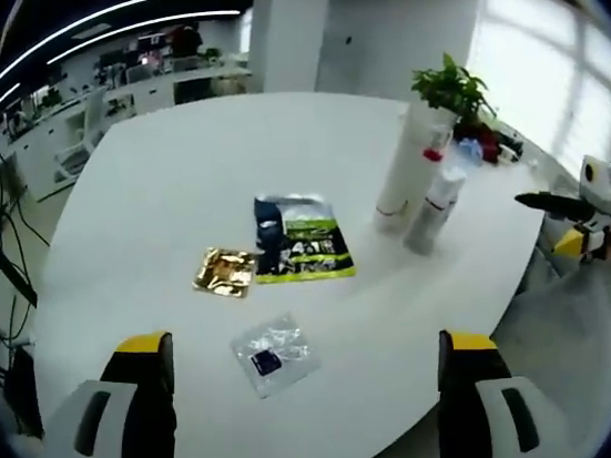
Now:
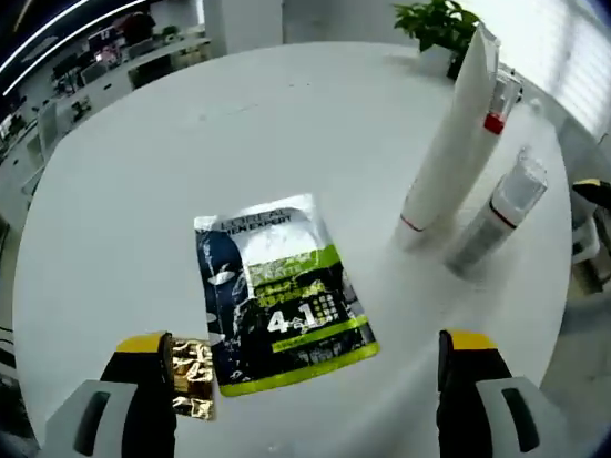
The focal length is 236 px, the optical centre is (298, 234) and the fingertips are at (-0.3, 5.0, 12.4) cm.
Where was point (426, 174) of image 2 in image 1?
[388, 182]
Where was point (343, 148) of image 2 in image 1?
[348, 172]
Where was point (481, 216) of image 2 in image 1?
[422, 208]
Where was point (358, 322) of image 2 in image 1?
[345, 255]
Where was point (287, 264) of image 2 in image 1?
[307, 223]
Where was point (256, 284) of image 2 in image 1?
[288, 229]
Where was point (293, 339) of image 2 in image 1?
[306, 257]
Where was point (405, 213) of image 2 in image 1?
[378, 204]
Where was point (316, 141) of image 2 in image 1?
[331, 166]
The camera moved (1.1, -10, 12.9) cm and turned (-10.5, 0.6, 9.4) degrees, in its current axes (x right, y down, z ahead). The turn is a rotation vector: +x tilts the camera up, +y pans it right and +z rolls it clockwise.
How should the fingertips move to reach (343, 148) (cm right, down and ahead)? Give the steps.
Same point in image 1: (348, 172)
Lens distortion: too large to triangulate
Depth ~ 28.5 cm
Right of the camera ~ 5.7 cm
Down from the camera ~ -11.1 cm
From the fingertips = (right, down, depth) - fingertips = (5.7, -11.1, 28.5) - (-0.3, 5.0, 12.4) = (6.0, -16.1, 16.1) cm
Would closing now pinch that exact spot? no
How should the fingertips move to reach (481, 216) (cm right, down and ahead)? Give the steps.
Same point in image 1: (422, 208)
Lens distortion: too large to triangulate
Depth ~ 13.3 cm
Right of the camera ~ 13.4 cm
Down from the camera ~ -1.3 cm
From the fingertips = (right, down, depth) - fingertips = (13.4, -1.3, 13.3) - (-0.3, 5.0, 12.4) = (13.7, -6.3, 0.9) cm
Would closing now pinch that exact spot? no
